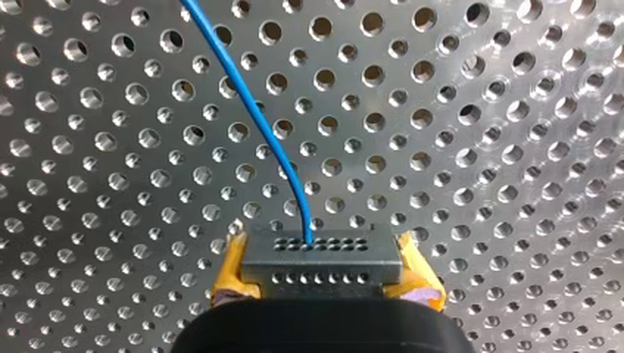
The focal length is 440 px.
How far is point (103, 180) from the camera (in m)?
0.209
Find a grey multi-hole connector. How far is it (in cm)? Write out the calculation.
Pixel: (340, 268)
Edges: (243, 261), (401, 261)
Apparent size = 401 - 243 = 158 px
Physical size ~ 4.1 cm
Depth = focal length * physical size / apparent size = 440 * 4.1 / 158 = 11.4 cm
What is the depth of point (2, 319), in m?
0.253
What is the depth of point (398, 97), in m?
0.190
